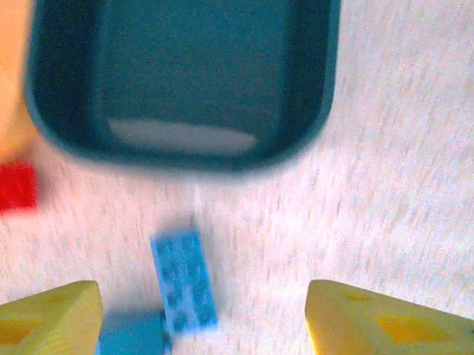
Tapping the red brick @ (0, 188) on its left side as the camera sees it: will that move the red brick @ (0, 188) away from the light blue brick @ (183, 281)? No.
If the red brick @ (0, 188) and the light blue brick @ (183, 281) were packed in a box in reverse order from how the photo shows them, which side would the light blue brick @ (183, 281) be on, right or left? Left.
